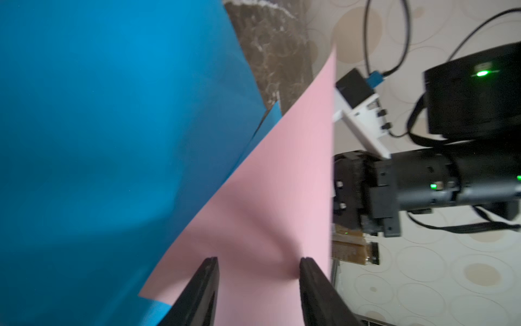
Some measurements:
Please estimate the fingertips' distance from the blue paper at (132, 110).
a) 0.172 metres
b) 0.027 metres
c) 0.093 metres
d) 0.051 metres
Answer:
c
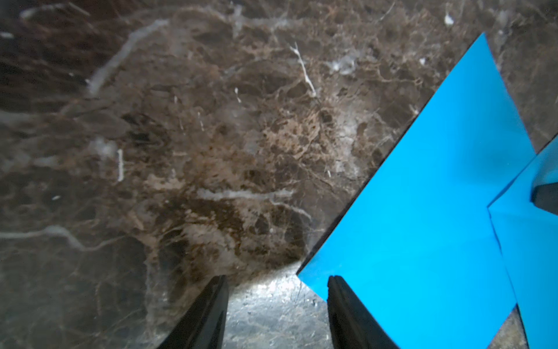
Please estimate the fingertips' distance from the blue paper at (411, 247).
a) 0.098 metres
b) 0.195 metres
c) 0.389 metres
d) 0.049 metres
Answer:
a
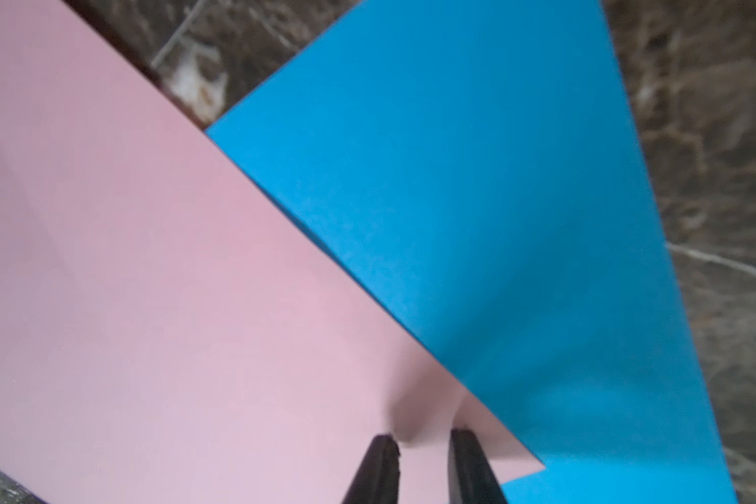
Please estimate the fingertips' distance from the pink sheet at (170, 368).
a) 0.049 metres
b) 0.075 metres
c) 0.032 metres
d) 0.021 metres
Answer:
b
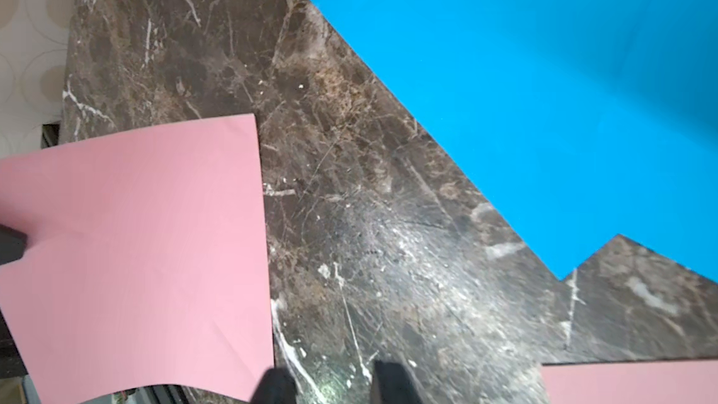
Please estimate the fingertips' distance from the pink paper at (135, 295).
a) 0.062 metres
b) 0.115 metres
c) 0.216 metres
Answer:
c
